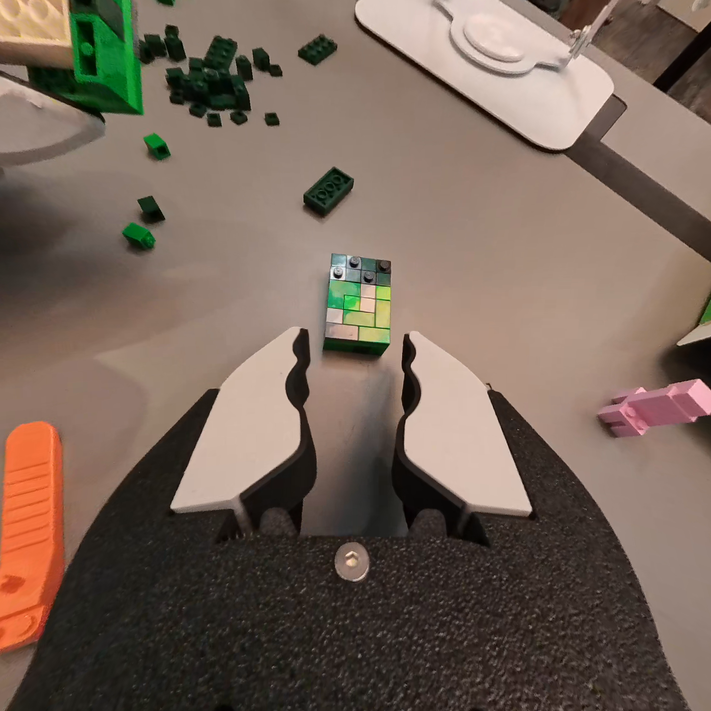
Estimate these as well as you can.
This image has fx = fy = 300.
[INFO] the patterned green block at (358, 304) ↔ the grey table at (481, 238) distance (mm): 111
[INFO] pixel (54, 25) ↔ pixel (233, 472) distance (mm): 132
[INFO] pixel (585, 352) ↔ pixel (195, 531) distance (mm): 217
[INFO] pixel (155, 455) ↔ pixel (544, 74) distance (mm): 415
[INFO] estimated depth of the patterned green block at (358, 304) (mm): 150
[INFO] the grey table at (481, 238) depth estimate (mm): 201
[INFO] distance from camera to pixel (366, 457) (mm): 142
